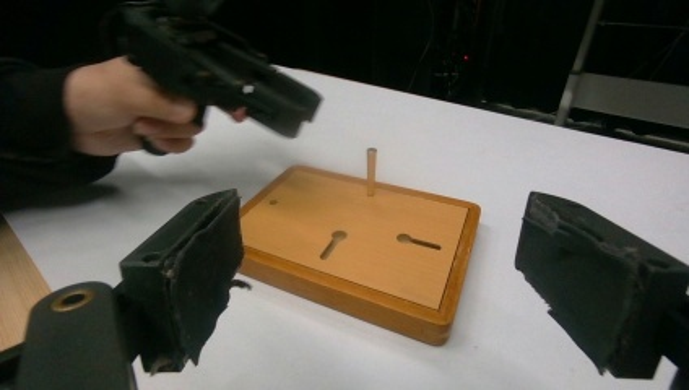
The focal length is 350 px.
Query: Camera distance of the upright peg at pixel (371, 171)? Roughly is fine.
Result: Around 29 centimeters.
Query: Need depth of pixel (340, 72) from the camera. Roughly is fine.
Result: Around 199 centimeters.
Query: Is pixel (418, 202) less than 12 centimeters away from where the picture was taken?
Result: No.
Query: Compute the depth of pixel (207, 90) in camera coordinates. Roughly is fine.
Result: Around 22 centimeters.
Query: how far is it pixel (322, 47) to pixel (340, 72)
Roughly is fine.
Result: Around 16 centimeters.
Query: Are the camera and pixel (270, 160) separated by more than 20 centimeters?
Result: Yes.
